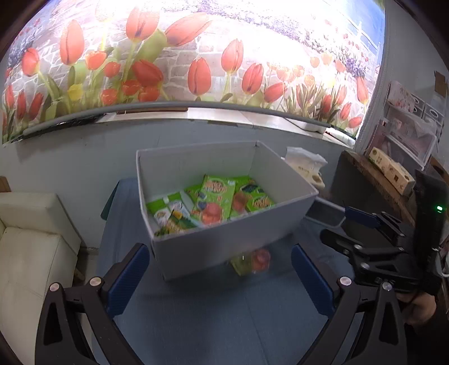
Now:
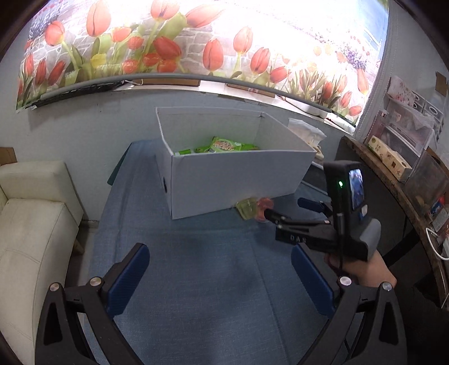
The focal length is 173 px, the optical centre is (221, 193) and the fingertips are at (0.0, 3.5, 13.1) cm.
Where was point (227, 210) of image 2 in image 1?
[221, 265]
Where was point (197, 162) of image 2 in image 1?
[182, 239]
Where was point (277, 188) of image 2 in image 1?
[275, 234]
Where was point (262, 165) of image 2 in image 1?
[257, 224]
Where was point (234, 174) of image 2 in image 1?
[225, 239]
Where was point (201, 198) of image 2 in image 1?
[192, 263]
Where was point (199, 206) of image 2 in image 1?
[191, 268]
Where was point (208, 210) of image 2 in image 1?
[201, 269]
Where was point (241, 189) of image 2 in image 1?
[235, 244]
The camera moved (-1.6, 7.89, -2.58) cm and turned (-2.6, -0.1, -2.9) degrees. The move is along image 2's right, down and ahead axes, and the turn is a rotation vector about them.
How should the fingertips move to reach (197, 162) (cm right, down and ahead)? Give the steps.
Match in image 1: (182, 239)
Lens distortion: small
Corrected for the turn = (182, 239) rotated by (2.6, 0.1, 2.9) degrees = (181, 229)
Disparity in y = 229 - 162 = 67 px
Pixels from centre = 229 - 193 = 36 px
Depth = (focal length * move down - pixels from centre * move ahead) / disparity = (173 * 7.89 - 36 * (-2.58)) / 67 = (1364.97 - (-92.88)) / 67 = 1457.85 / 67 = 21.8 cm
Right of the camera = (x - centre x) * depth / focal length = (197 - 221) * 21.8 / 173 = -3.0 cm
Down from the camera = (y - centre y) * depth / focal length = (162 - 193) * 21.8 / 173 = -3.9 cm
From the fingertips = (right, down, depth) - fingertips = (-3.0, -3.9, 21.8) - (0.0, 3.5, 13.1) = (-3.0, -7.4, 8.7) cm
Would the fingertips close on that exact spot? no
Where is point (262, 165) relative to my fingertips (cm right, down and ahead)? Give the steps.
Match in image 1: (257, 224)
Lens distortion: small
Corrected for the turn = (257, 224) rotated by (2.6, 0.1, 2.9) degrees = (256, 218)
Disparity in y = 218 - 165 = 53 px
Pixels from centre = 218 - 193 = 25 px
Depth = (focal length * move down - pixels from centre * move ahead) / disparity = (173 * 7.89 - 25 * (-2.58)) / 53 = (1364.97 - (-64.5)) / 53 = 1429.47 / 53 = 27.0 cm
Right of the camera ≈ 6.5 cm
Down from the camera ≈ -4.5 cm
From the fingertips = (right, down, depth) - fingertips = (6.5, -4.5, 27.0) - (0.0, 3.5, 13.1) = (6.5, -8.0, 13.9) cm
Would the fingertips close on that exact spot? no
